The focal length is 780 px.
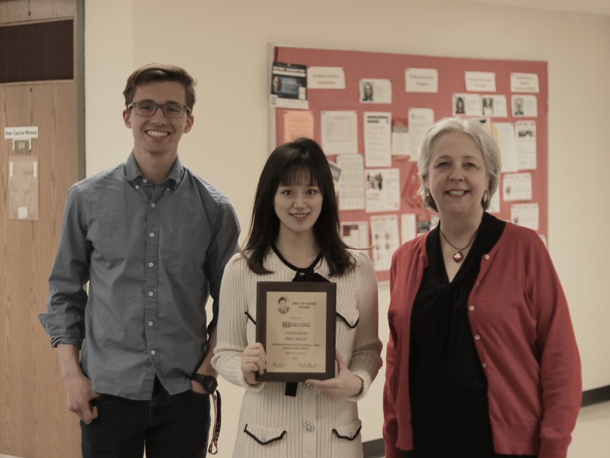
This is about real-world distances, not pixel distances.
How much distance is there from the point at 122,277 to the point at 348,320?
0.70 m

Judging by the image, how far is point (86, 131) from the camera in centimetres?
387

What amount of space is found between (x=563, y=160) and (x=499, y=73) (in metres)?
0.85

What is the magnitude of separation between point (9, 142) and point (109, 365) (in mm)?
2281

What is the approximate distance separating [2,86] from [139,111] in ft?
7.24

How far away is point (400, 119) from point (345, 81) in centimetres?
46

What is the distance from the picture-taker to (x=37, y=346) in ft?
13.5

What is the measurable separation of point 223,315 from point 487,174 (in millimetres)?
855

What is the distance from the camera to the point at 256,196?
216cm

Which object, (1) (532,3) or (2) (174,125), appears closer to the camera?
(2) (174,125)

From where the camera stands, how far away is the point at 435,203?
236cm

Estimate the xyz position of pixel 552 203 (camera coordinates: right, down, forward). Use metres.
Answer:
(1.69, -0.17, 5.31)

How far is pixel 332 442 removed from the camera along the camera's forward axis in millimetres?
2033

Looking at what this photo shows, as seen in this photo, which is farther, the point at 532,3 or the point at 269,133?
the point at 532,3

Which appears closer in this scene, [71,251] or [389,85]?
[71,251]

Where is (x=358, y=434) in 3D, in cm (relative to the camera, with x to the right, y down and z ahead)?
(14, 56, 211)

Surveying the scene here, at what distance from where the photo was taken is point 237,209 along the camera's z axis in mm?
4012

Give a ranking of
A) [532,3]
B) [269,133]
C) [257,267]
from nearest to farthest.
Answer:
[257,267] < [269,133] < [532,3]

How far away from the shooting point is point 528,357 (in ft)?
6.88

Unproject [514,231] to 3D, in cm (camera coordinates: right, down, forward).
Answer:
(58, 1, 216)

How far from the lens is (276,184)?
2.11m

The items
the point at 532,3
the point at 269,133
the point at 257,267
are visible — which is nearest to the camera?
the point at 257,267

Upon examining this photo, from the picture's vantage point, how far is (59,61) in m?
3.95
